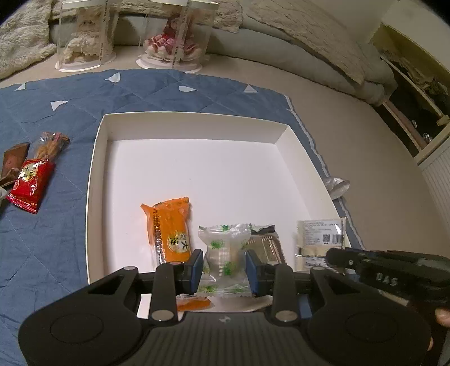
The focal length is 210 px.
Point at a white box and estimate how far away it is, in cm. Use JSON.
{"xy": [194, 118], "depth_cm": 30.4}
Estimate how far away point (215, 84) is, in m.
0.441
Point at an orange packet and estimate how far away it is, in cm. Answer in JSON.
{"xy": [170, 228], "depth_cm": 21.5}
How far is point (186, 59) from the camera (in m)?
0.463
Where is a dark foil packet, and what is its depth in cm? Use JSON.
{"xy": [266, 245], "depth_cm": 23.6}
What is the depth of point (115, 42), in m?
0.477
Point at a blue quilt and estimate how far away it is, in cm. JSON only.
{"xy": [56, 248], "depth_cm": 18.7}
